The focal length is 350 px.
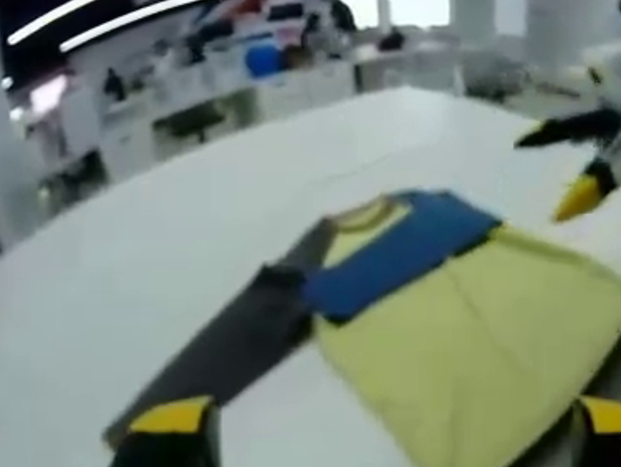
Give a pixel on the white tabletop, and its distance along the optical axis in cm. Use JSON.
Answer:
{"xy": [182, 234], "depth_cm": 66.0}

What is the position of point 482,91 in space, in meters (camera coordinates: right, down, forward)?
(1.712, -1.528, 3.154)

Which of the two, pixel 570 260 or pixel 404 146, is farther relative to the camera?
pixel 404 146

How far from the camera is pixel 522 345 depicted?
12.04 inches

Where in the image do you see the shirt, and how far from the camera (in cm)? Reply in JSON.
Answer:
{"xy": [464, 325], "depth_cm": 34.9}

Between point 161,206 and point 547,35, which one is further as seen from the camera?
point 547,35

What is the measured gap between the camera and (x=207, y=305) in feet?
1.559

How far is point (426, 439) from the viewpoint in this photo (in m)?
0.255

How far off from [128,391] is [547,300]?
53.1 cm

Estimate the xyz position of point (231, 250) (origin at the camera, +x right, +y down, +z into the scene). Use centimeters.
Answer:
(-13.3, 2.7, 57.4)

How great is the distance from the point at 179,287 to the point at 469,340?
42.0 centimetres

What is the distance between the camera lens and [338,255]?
49.8cm

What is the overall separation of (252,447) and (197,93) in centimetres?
245.4

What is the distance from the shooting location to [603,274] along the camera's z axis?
0.344m

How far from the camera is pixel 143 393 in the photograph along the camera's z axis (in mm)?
365

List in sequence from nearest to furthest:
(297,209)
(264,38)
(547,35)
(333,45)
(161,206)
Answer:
(297,209) < (161,206) < (333,45) < (547,35) < (264,38)

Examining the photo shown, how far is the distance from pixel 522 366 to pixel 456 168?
48.0 cm

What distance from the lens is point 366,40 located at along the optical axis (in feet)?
10.893

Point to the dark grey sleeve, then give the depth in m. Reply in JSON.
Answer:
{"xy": [224, 350], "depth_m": 0.398}

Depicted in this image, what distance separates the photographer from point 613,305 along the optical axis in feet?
0.987
